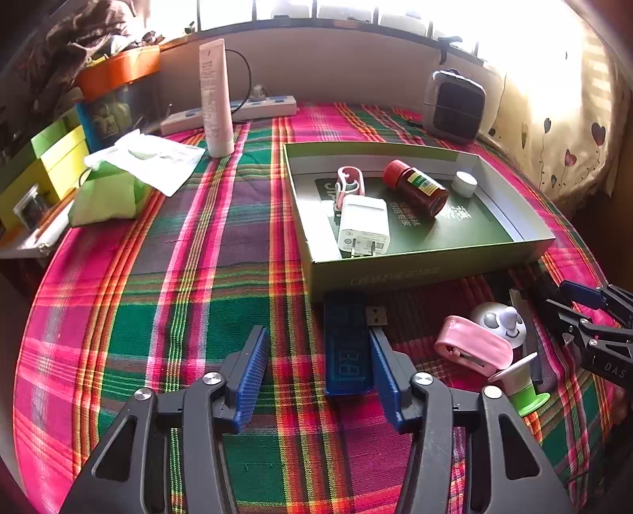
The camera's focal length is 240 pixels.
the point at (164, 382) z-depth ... 0.10 metres
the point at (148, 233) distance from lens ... 0.17 metres
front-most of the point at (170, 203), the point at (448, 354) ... the point at (448, 354)
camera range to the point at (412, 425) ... 0.06 metres
